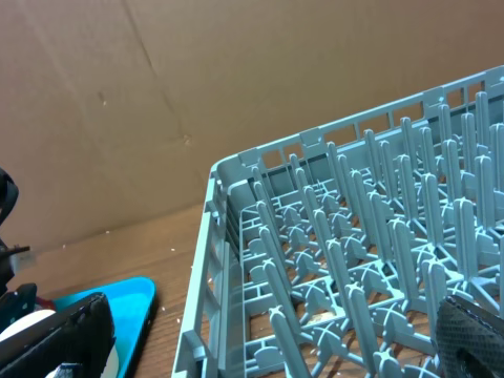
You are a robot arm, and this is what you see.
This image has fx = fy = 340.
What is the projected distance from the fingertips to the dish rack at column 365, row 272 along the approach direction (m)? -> 0.183
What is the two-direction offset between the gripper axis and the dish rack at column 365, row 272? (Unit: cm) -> 8.5 right; 13.1 down
